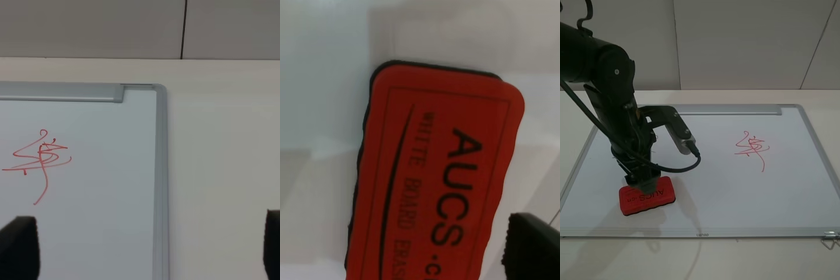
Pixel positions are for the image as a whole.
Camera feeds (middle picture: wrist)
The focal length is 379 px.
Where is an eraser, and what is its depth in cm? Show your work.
Position in the image: (435, 178)
Edges: (359, 170), (501, 190)
Span in pixels = √((501 - 359)² + (190 - 170)²) = 143 px
True span ≈ 5.4 cm
Depth = focal length × true span / span in pixels = 379 × 5.4 / 143 = 14.3 cm
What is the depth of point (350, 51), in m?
0.14
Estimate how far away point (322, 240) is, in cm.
15.9
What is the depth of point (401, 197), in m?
0.14
